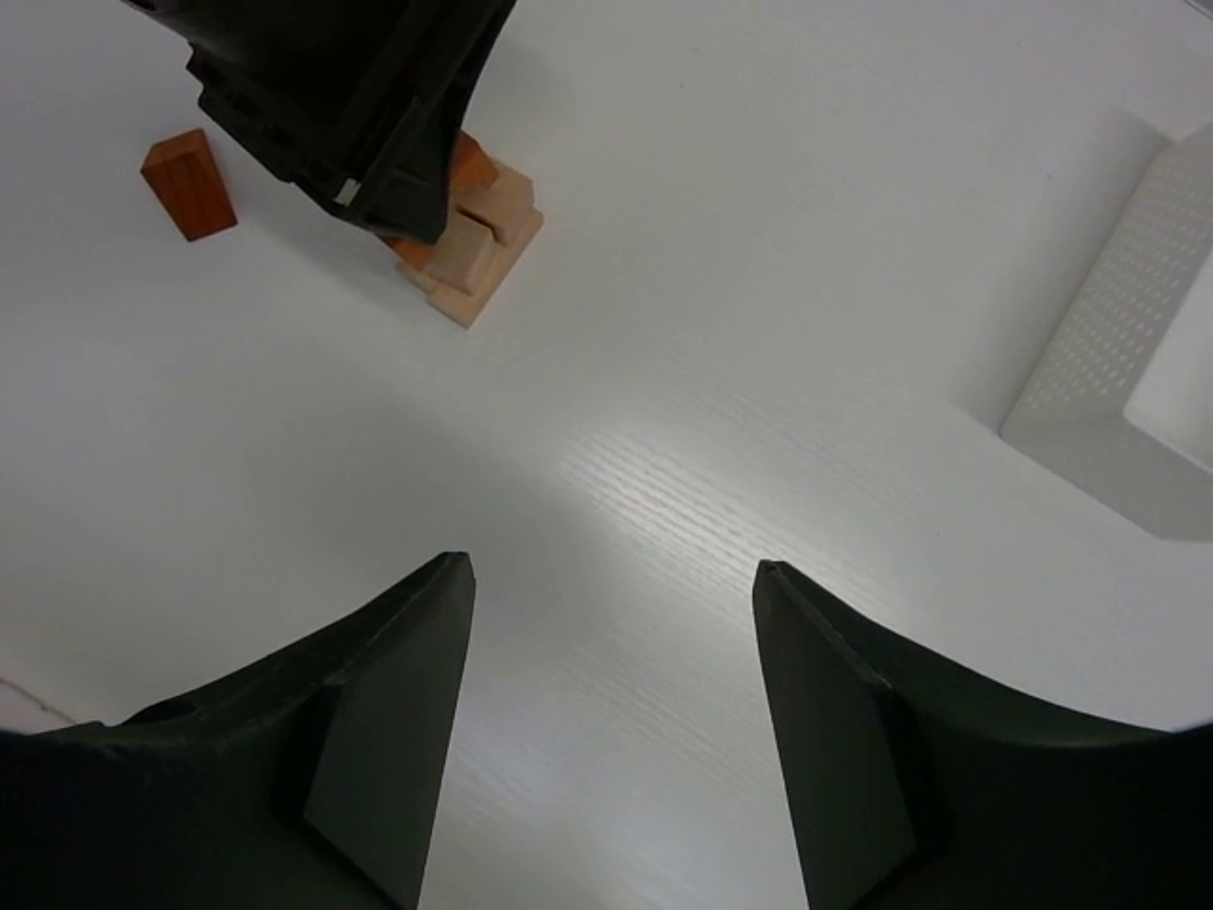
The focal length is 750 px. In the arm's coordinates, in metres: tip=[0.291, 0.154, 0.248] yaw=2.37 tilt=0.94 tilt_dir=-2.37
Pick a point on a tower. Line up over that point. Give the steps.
Tower: at (478, 243)
Going straight down, the gripper lands at: (592, 544)
Gap right in the picture ≈ -0.056 m
Gap up in the picture ≈ 0.151 m
Picture right, in the arm's axes = (cos(yaw), sin(yaw)) = (cos(2.37), sin(2.37)) = (-0.717, 0.697)
Picture up, in the arm's axes = (-sin(yaw), cos(yaw)) = (-0.697, -0.717)
Move = gap right × picture right + gap up × picture up = -0.056 × (-0.717, 0.697) + 0.151 × (-0.697, -0.717) = (-0.065, -0.147) m
Goal = tip + move = (0.291, 0.154) + (-0.065, -0.147) = (0.226, 0.007) m
Length of the move = √((-0.065)² + (-0.147)²) = 0.161 m
Lined up before the move (within 0.02 m)? 0.161 ≥ 0.02, so no
